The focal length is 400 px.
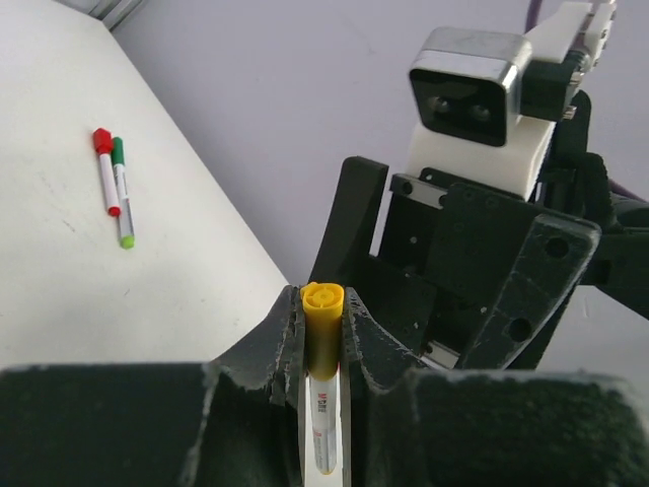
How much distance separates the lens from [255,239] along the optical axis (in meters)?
0.59

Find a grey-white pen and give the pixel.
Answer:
(326,416)

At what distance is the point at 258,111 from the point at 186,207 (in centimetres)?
20.8

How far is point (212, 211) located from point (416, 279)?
1.312ft

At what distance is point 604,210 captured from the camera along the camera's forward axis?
8.05 inches

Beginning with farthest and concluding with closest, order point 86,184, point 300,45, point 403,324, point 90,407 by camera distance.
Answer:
point 300,45
point 86,184
point 403,324
point 90,407

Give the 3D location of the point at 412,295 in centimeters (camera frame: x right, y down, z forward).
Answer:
(4.0, 2.2, 18.4)

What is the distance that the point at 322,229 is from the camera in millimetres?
622

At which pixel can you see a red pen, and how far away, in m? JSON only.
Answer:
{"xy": [106, 183], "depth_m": 0.373}

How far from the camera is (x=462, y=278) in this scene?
6.64 inches

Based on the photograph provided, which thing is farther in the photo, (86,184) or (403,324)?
(86,184)

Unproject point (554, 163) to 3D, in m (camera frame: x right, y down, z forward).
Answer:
(0.127, -0.046, 0.218)

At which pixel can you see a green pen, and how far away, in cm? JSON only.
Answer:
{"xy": [122, 198], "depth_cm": 37.6}

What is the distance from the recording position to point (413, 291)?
184 millimetres

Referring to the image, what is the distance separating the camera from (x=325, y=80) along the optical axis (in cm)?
57.2

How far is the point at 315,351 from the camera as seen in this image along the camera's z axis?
12.1 centimetres

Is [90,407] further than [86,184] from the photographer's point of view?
No

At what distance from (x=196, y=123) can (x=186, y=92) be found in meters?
0.05

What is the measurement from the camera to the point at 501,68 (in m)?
0.14

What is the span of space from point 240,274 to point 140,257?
0.15 m
